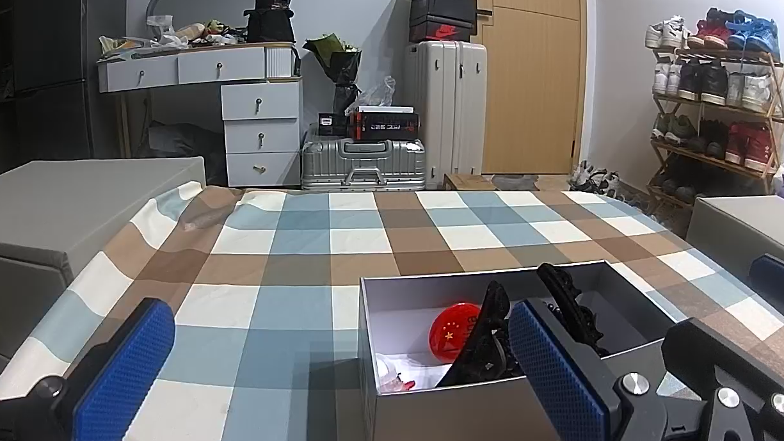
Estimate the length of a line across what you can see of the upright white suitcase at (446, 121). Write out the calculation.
Physical size ≈ 58.4 cm
Edge pixels: (446, 41), (446, 175)
Size in the image = 175 − 41 = 134 px
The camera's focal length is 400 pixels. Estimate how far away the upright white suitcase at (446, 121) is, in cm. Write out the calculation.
Depth = focal length × physical size ÷ size in the image = 400 × 58.4 ÷ 134 = 174.3 cm
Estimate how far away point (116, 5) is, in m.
1.727
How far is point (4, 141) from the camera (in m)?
1.617
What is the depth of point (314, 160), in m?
1.476
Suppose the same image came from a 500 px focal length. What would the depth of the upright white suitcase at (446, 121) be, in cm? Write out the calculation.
Depth = focal length × physical size ÷ size in the image = 500 × 58.4 ÷ 134 = 217.9 cm
